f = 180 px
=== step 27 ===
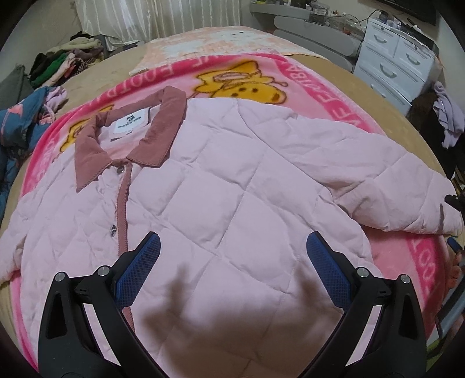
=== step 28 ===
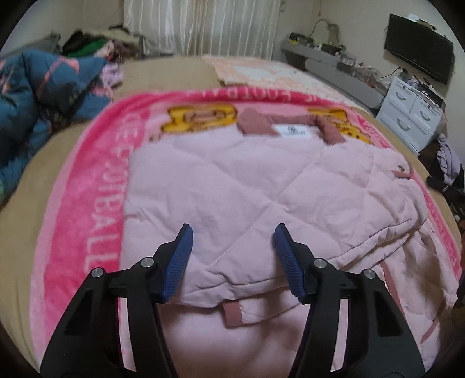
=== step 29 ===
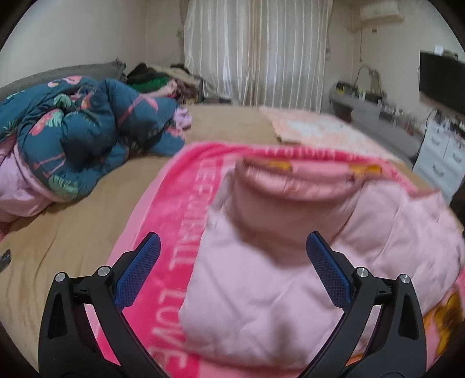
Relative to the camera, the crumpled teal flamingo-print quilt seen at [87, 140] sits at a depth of 43 cm.
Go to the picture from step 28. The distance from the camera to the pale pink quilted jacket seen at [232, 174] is 17 cm.
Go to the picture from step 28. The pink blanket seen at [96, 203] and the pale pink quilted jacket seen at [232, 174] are 21 cm apart.
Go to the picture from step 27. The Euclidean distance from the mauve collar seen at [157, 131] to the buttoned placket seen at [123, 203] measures 12 cm.
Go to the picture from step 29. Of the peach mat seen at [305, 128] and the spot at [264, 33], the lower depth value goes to the peach mat seen at [305, 128].
